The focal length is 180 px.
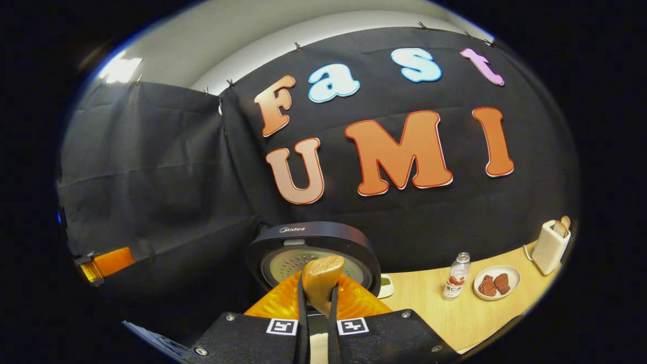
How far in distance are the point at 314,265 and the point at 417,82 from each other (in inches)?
28.35

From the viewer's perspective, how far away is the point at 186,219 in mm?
639

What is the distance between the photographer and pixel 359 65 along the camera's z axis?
572 millimetres

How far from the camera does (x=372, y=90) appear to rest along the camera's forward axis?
0.570 m

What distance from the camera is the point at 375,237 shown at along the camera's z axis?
62.3 cm

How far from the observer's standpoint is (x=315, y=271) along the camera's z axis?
105mm

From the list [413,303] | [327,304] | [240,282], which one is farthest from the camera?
[240,282]

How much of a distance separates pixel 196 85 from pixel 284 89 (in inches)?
31.52

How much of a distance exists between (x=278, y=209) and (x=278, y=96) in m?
0.609

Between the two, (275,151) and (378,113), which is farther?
(275,151)

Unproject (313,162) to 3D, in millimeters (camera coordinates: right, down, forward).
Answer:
(-39, -88, 691)

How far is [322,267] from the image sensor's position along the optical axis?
0.108m

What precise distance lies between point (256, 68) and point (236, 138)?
1.722 feet

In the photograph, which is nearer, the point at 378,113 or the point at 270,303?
the point at 270,303

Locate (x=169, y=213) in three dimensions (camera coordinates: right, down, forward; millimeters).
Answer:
(-709, 151, 565)

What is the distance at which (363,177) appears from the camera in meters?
0.623

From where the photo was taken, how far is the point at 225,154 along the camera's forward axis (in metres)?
0.762

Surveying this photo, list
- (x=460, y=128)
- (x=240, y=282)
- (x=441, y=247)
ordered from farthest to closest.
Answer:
(x=240, y=282)
(x=441, y=247)
(x=460, y=128)

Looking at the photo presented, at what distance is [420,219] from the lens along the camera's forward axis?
54.5cm

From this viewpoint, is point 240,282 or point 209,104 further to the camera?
point 209,104

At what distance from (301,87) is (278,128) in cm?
24.6

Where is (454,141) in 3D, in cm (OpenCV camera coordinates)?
(45.1, -16.6, 46.8)

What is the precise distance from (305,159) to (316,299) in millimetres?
637
